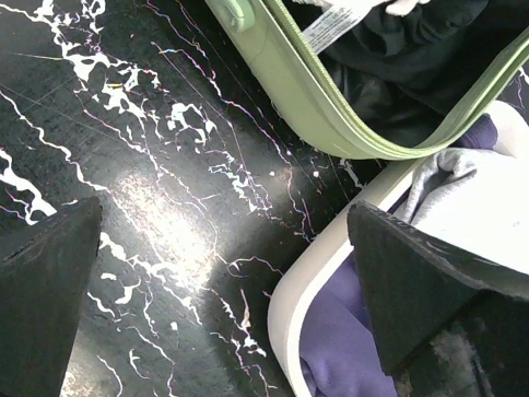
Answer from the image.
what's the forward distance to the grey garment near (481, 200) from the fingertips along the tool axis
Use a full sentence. Along the gripper's pointing direction, the grey garment near (481, 200) lies ahead of the fingertips by 113 millimeters.
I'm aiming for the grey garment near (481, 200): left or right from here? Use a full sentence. Compared with the jaws, the grey garment near (481, 200) is off to the right.
